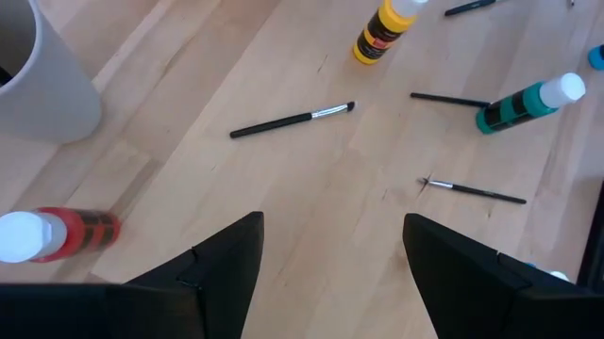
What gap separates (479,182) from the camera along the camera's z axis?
353mm

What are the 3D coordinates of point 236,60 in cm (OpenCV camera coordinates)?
(-6.9, -11.3, 30.8)

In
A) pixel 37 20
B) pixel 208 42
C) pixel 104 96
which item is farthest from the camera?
pixel 208 42

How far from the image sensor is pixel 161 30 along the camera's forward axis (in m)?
0.29

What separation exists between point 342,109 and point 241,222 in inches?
9.75

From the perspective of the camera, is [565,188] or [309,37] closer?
[309,37]

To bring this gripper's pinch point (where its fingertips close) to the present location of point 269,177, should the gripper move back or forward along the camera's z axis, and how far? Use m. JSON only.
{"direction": "forward", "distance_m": 0.188}

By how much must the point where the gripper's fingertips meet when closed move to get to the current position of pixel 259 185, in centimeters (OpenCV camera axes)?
(-5.4, -0.6, 18.4)

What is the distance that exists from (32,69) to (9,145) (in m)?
0.14

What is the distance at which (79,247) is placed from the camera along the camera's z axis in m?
0.20

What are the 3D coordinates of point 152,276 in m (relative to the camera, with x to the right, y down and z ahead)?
(-0.031, 0.021, 0.061)

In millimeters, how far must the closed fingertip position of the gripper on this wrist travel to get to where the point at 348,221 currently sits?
205

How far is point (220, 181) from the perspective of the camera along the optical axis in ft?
0.94

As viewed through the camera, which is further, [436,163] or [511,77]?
[511,77]

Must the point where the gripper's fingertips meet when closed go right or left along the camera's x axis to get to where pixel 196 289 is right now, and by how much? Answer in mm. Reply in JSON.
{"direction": "left", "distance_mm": 30}

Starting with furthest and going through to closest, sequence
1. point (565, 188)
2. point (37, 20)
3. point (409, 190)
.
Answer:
point (565, 188)
point (409, 190)
point (37, 20)

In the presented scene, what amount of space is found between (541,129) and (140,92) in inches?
18.44

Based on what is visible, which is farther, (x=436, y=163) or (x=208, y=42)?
(x=436, y=163)

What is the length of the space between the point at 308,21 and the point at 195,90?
14.5 cm

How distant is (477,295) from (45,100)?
0.770 feet

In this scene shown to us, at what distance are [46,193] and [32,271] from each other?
0.206ft

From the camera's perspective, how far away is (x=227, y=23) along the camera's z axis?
0.31 m

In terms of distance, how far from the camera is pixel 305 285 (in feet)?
0.95

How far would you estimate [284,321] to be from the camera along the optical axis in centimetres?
28.0

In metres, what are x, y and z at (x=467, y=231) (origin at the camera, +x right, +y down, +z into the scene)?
(0.182, 0.066, 0.340)

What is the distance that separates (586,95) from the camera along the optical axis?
417 millimetres

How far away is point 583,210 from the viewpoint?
38.5 cm
